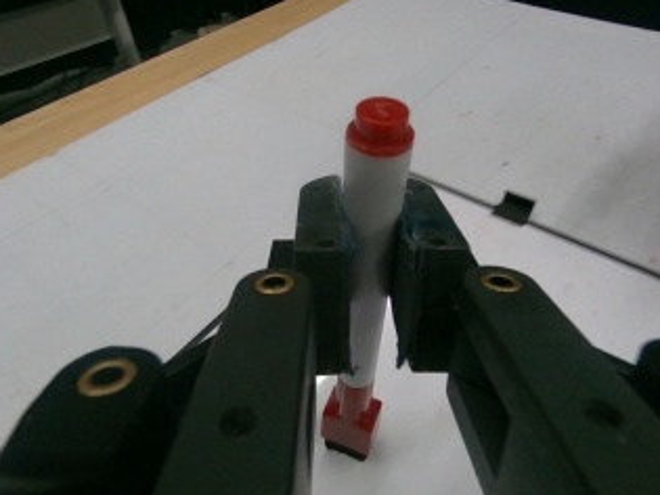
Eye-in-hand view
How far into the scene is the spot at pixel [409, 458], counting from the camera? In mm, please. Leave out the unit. 148
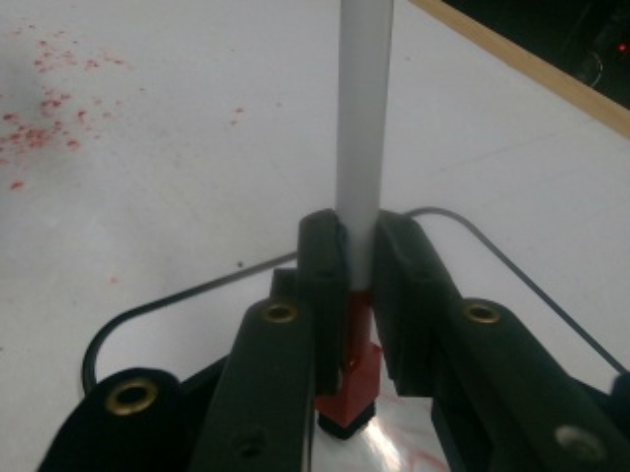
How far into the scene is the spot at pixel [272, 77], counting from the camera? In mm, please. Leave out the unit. 262
